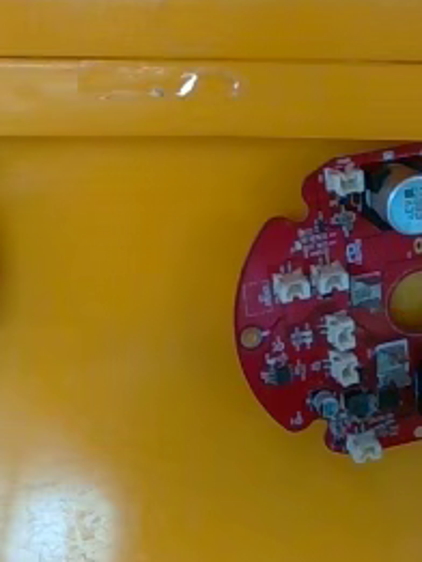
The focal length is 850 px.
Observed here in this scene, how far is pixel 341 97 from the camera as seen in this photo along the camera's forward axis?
6.45 inches

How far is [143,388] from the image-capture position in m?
0.257

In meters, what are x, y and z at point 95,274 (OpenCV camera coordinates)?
(-0.033, -0.002, 0.242)

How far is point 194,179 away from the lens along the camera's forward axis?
0.233m

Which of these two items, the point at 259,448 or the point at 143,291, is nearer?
the point at 143,291

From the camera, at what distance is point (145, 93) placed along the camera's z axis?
6.35 inches

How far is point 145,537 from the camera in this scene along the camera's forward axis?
10.91 inches

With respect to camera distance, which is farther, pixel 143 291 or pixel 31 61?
pixel 143 291

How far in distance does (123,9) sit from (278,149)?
0.278 feet

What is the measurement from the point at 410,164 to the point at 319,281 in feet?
0.128

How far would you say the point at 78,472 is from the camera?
266 mm

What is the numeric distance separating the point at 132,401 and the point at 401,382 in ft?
0.263

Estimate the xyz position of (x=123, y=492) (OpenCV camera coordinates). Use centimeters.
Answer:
(-2.8, 6.7, 27.0)

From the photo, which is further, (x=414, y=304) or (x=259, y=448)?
(x=259, y=448)

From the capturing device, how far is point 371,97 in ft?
0.539

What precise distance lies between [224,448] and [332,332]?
5.6 cm

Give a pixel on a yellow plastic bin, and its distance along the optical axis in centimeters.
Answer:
[113, 554], 27.9 centimeters

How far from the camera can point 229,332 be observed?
0.251 meters
